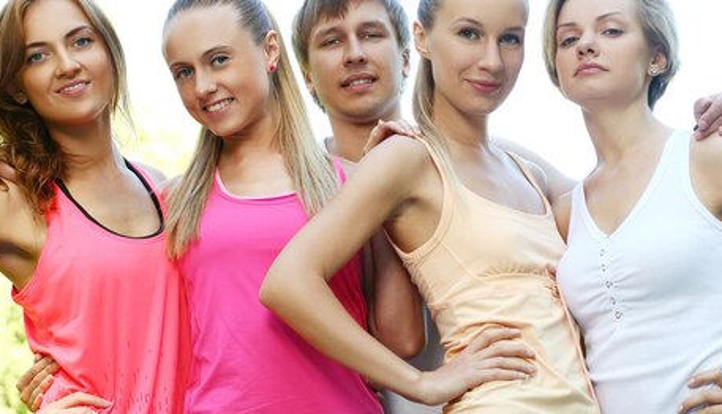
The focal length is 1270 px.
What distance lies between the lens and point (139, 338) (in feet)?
8.93

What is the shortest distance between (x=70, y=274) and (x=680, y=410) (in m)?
1.28

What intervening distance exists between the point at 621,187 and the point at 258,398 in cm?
88

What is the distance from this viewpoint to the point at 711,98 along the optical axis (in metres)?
2.63

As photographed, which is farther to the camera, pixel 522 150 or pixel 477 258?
pixel 522 150

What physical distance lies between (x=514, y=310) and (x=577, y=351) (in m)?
0.17

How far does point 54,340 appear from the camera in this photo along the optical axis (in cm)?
273

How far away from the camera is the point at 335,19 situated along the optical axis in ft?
10.2

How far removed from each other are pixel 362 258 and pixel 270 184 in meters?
0.26

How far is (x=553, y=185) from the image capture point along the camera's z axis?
298 centimetres

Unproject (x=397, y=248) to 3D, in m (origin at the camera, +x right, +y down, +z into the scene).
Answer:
(0.08, 0.09, 2.65)

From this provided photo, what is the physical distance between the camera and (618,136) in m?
2.78

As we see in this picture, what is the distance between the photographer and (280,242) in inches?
104

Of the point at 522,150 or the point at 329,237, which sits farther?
the point at 522,150

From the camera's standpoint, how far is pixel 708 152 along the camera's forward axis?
258cm

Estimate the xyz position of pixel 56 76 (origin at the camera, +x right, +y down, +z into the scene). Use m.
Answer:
(-0.67, -0.29, 2.79)

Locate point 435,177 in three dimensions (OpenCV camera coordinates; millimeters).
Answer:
(151, -59, 2590)

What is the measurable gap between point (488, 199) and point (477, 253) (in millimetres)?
139

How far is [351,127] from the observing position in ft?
10.3

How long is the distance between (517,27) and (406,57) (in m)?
0.53
